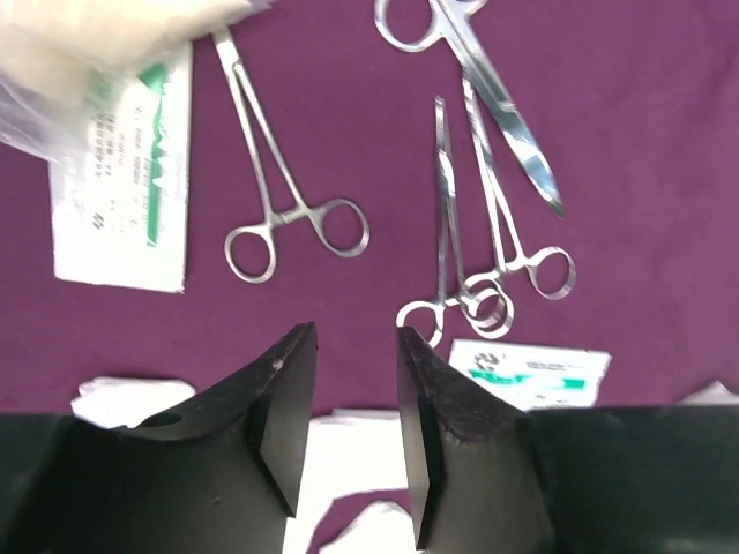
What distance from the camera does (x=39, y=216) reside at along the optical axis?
8.07 inches

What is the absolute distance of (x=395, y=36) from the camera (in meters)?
0.193

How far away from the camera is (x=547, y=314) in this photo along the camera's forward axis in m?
0.249

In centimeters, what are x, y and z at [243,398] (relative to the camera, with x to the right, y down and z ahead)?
(-2.5, 2.2, 8.6)

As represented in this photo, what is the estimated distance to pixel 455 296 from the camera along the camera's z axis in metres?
0.240

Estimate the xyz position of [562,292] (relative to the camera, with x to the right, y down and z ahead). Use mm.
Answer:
(103, 5, 245)

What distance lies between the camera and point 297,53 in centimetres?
19.2

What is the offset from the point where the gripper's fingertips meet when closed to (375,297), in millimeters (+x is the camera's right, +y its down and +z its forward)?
(7, -9, 87)

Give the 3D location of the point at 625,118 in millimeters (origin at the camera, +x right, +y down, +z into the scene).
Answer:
(121, -79, 214)

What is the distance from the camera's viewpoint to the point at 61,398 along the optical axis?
238mm

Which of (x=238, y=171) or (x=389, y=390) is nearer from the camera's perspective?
(x=238, y=171)

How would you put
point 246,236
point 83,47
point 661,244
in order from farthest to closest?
1. point 661,244
2. point 246,236
3. point 83,47

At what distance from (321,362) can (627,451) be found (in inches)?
8.74

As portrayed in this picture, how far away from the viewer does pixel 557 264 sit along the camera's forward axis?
0.784 feet

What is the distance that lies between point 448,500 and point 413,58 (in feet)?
0.608

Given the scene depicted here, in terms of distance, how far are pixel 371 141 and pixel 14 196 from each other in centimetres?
16.3

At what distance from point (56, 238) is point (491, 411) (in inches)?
8.56

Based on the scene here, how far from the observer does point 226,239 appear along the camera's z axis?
0.715 feet

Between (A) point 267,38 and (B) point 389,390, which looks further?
(B) point 389,390

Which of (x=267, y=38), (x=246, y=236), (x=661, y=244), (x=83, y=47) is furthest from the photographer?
(x=661, y=244)

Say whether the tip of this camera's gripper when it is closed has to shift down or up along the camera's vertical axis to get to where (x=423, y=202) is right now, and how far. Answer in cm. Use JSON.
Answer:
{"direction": "up", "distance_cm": 5.6}

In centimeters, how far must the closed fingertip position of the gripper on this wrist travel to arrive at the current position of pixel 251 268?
9.6

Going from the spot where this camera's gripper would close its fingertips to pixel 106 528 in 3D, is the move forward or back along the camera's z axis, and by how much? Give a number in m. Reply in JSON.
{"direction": "back", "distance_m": 0.106}

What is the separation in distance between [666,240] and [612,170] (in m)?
0.053

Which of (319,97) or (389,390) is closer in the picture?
(319,97)

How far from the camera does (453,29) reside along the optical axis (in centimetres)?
19.3

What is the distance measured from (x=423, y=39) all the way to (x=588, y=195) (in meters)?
0.111
